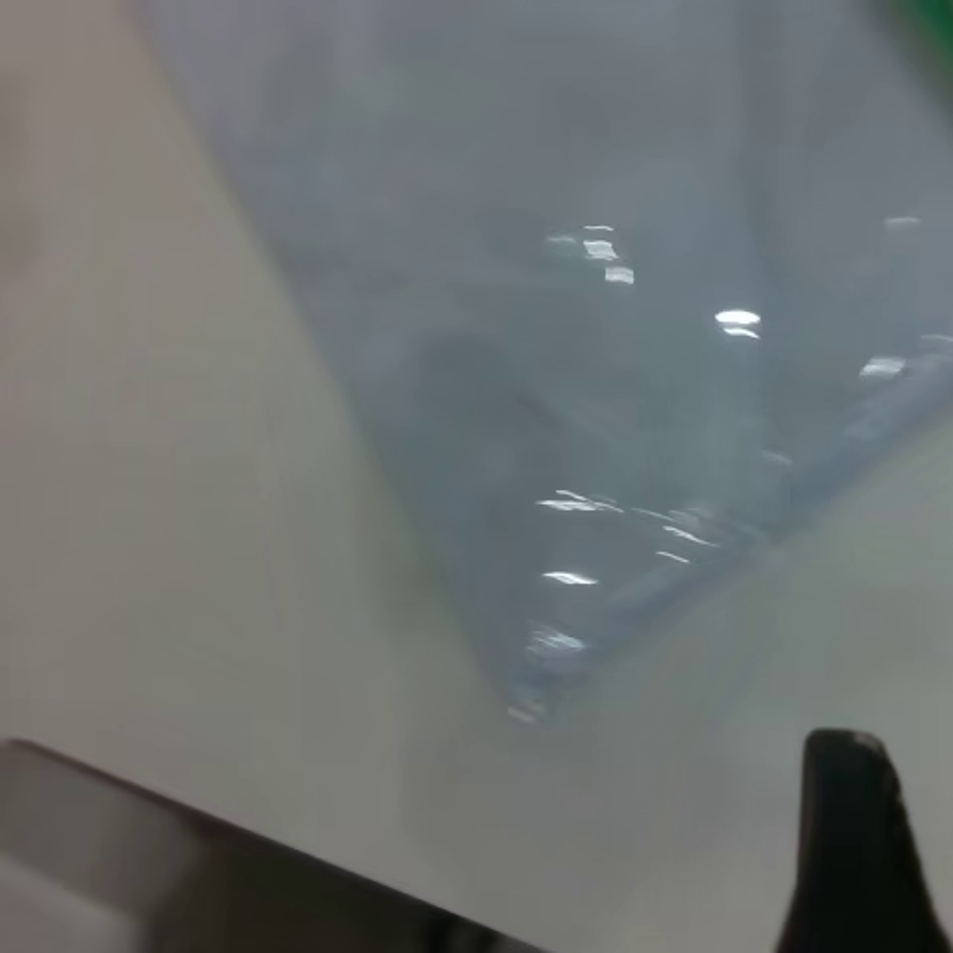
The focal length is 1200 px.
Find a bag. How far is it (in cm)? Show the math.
Location: (656, 300)
Edges: (328, 360), (898, 49)
Size in the image = sqrt((898 - 328)^2 + (360 - 49)^2) = 649 px
True size ≈ 21.7 cm
Depth = focal length * true size / size in the image = 1200 * 21.7 / 649 = 40.1 cm
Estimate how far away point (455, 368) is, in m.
0.410
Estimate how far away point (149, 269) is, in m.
0.471
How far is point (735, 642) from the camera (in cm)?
36.4
